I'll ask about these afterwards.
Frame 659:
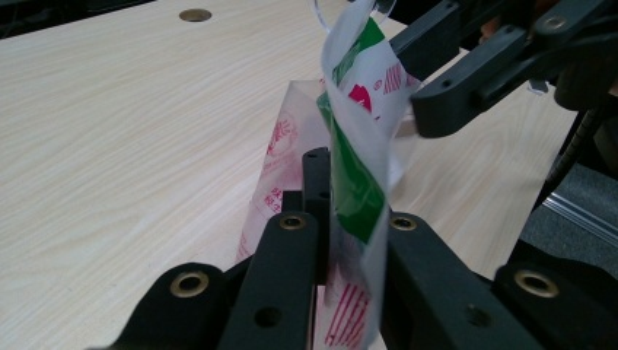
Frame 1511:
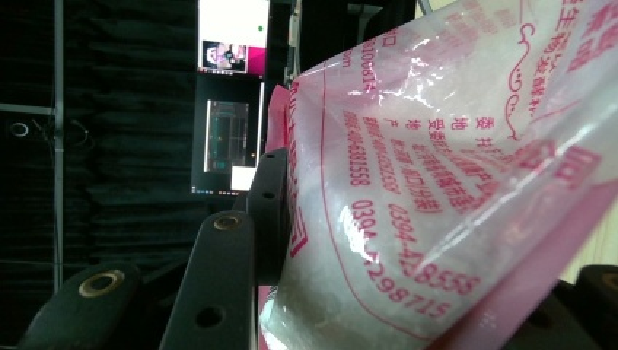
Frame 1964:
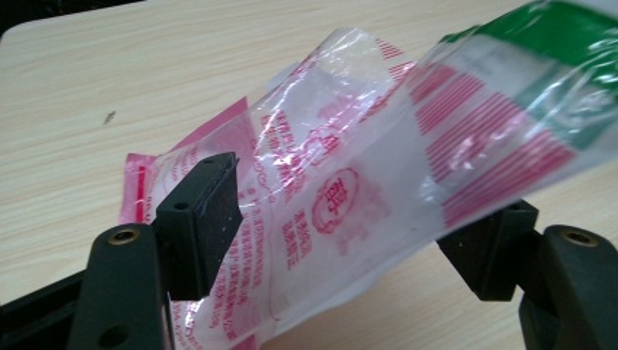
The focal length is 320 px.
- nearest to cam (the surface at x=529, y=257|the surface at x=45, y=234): The surface at x=529, y=257.
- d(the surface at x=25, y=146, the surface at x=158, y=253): 25.4 cm.
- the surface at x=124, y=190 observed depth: 20.6 cm.
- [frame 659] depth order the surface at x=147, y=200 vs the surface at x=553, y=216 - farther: The surface at x=553, y=216.
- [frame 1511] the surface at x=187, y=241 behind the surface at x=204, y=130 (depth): 36.5 cm.
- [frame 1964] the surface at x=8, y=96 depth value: 27.6 cm.
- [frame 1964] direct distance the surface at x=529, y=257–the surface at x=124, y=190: 21.8 cm.
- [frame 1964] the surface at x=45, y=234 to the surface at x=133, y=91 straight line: 13.9 cm.
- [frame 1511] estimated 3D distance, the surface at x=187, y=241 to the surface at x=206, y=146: 74.3 cm.
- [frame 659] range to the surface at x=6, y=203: 24.9 cm.
